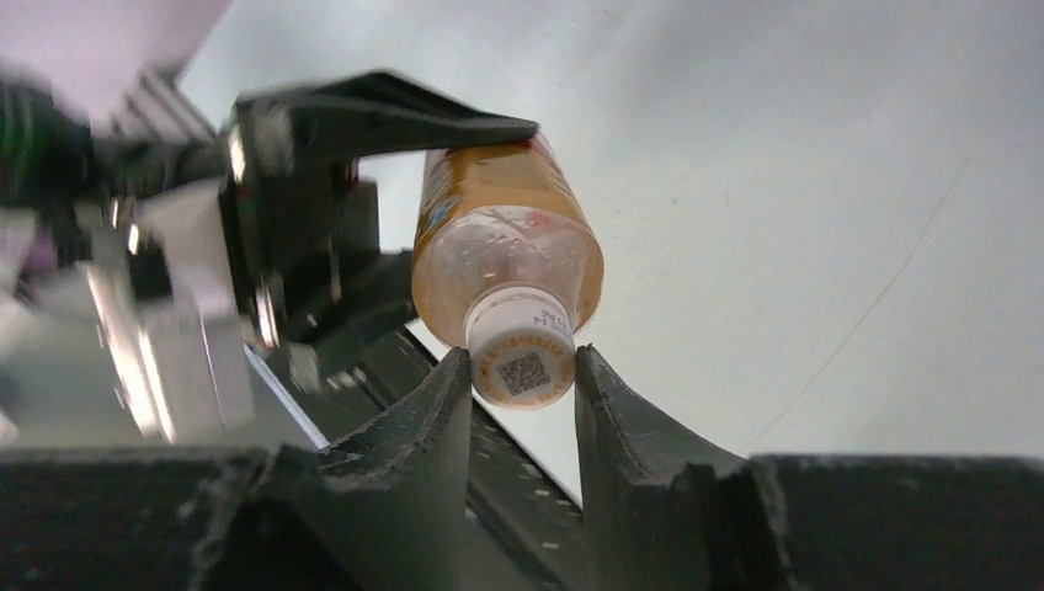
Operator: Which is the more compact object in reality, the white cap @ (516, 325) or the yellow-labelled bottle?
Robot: The white cap
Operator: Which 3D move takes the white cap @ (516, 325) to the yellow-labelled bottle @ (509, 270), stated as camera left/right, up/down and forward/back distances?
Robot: 0.1in to the left, 0.6in up, 1.0in forward
